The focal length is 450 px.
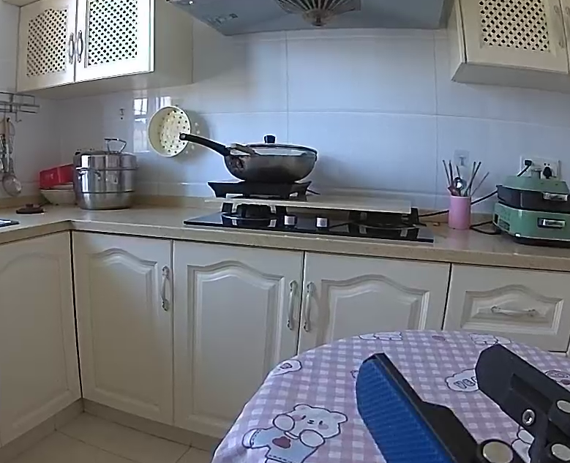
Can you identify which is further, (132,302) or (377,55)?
(377,55)

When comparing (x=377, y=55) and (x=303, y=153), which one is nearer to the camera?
(x=303, y=153)

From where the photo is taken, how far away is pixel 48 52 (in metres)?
1.678

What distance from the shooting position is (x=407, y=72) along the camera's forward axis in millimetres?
1642

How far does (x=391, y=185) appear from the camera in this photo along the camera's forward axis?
5.609 feet

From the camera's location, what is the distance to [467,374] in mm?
613

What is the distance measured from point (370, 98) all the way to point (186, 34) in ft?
2.679

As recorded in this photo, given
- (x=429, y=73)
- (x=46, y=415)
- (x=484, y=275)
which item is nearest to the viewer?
(x=484, y=275)

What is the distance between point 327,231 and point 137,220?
638mm

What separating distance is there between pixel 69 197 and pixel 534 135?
1.971 meters

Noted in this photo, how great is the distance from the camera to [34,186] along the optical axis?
1.893 m

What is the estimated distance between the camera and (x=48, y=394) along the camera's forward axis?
53.49 inches

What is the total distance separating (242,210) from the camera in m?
1.518

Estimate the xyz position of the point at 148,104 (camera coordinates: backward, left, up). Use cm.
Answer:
(-192.2, 60.1, 57.7)

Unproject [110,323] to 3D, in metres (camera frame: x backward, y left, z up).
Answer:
(-1.457, 0.591, -0.323)

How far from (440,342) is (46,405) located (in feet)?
4.339

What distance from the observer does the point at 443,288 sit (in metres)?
1.159

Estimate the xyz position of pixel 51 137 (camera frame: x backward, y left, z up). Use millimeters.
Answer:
(-1980, 1130, 476)

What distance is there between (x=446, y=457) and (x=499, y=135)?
1745mm

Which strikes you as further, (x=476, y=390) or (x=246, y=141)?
(x=246, y=141)

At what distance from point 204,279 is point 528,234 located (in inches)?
38.95

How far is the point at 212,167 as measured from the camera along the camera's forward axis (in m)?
1.888

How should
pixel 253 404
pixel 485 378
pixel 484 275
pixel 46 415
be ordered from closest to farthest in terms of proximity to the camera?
1. pixel 485 378
2. pixel 253 404
3. pixel 484 275
4. pixel 46 415
